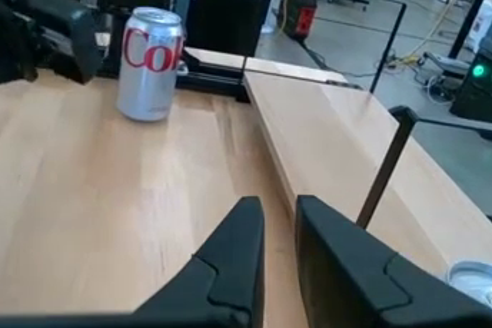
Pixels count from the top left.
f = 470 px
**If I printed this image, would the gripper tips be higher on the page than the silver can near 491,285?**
yes

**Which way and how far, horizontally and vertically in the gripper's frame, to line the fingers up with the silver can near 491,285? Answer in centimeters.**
right 11.7 cm, then down 8.9 cm

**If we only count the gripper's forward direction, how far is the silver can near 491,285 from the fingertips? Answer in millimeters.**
approx. 91 mm

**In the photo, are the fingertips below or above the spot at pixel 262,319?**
above

